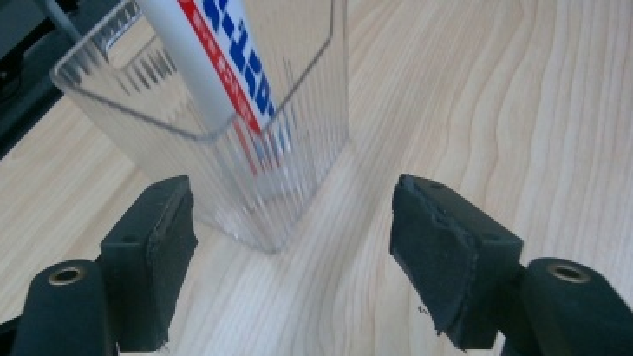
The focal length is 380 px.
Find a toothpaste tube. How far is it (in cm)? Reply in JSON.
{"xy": [202, 26], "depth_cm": 14.0}
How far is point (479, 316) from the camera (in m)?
0.08
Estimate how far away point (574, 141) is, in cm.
21.0
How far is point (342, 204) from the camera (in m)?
0.23
